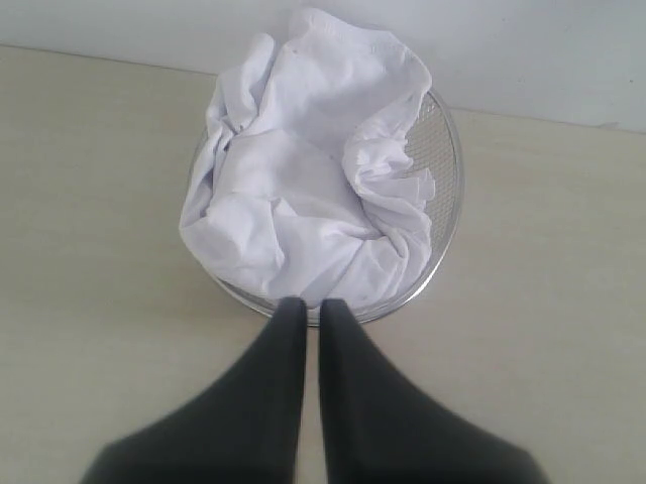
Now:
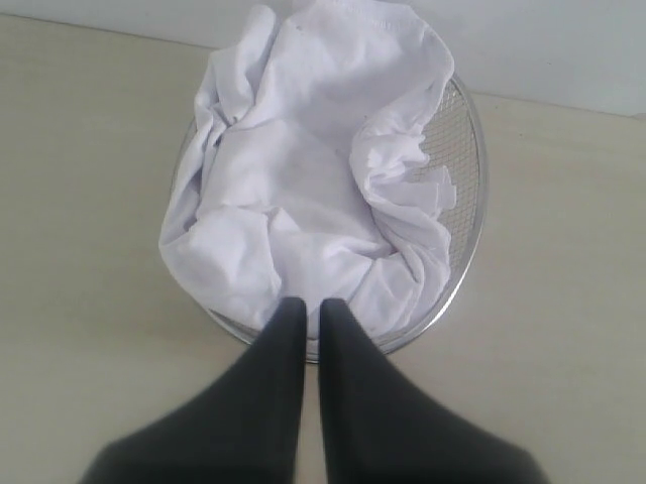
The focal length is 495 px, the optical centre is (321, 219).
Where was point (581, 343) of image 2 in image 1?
[556, 321]
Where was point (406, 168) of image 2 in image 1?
[391, 169]
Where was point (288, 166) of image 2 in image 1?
[288, 168]
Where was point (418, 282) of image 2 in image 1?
[403, 258]
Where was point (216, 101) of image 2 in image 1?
[224, 114]
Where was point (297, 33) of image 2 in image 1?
[293, 56]
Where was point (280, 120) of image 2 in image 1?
[280, 130]
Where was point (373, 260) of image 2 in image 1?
[364, 241]
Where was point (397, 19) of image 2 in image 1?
[380, 44]
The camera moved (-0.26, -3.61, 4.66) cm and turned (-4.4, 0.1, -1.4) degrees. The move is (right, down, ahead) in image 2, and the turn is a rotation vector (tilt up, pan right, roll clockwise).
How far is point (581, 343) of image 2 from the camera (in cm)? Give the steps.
Same point in image 1: (556, 321)
Lens distortion: small
Without the rotation = (556, 321) rotated by (4.4, -0.1, 1.4) degrees = (550, 287)
Disparity in y = 287 - 343 = -56 px
Pixels from centre = 287 - 219 = 68 px
Depth = (focal length × move down - pixels from centre × move ahead) / disparity = (495 × (-3.61) - 68 × 4.66) / (-56) = (-1786.95 - 316.88) / (-56) = -2103.83 / (-56) = 37.6 cm
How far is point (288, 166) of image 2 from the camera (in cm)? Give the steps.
Same point in image 1: (288, 168)
Lens distortion: small
Without the rotation = (288, 168) rotated by (4.4, -0.1, 1.4) degrees = (289, 128)
Disparity in y = 128 - 166 = -38 px
Pixels from centre = 128 - 219 = -91 px
Depth = (focal length × move down - pixels from centre × move ahead) / disparity = (495 × (-3.61) - (-91) × 4.66) / (-38) = (-1786.95 - (-424.06)) / (-38) = -1362.89 / (-38) = 35.9 cm
